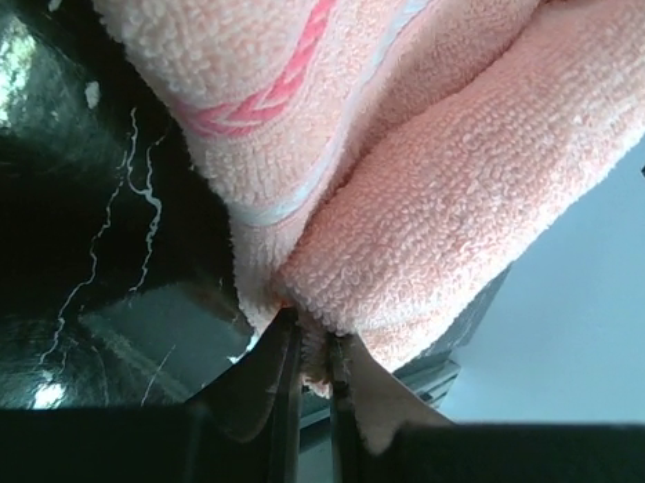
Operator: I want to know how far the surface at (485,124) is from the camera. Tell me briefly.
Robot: Approximately 139 mm.
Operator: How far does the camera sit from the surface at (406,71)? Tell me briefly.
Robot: Approximately 143 mm.
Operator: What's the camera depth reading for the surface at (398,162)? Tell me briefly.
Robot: It's roughly 139 mm from the lens.
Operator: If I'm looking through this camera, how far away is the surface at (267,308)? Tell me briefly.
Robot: I'd say 146 mm.
